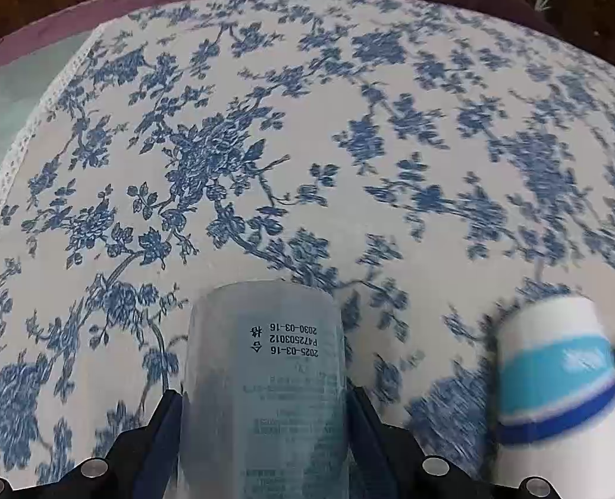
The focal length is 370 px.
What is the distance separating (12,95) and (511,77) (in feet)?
1.759

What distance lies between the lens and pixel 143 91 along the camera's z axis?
0.263m

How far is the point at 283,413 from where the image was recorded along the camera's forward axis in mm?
91

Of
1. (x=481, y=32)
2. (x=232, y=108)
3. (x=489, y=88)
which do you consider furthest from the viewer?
(x=481, y=32)

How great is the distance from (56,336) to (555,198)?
32.4 cm

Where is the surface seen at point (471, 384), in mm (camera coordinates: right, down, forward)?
(79, 60, 151)

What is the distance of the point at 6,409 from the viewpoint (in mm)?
136

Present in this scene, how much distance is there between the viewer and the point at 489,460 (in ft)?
0.436

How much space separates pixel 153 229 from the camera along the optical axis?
0.192 meters

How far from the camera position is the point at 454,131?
0.771 feet

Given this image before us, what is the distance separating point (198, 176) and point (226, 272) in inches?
2.75

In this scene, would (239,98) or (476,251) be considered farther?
(239,98)

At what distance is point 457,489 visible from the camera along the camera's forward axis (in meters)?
0.060

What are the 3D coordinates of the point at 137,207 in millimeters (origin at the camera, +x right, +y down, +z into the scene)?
(-100, -27, 200)

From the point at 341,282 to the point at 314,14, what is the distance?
305mm

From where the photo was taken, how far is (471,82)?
0.271 m

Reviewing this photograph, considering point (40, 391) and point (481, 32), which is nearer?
point (40, 391)

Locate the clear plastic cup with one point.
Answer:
(265,430)
